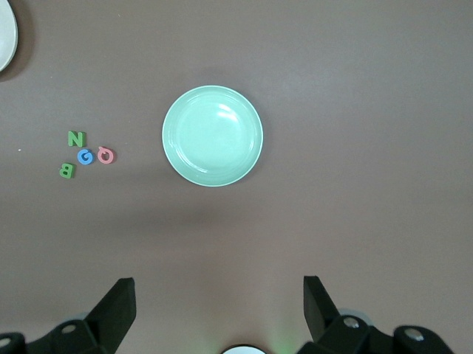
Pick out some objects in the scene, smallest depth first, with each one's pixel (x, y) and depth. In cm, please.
1. mint green plate: [212, 136], 58.3 cm
2. green letter: [77, 139], 58.5 cm
3. pink letter: [106, 155], 59.5 cm
4. green letter: [67, 170], 59.7 cm

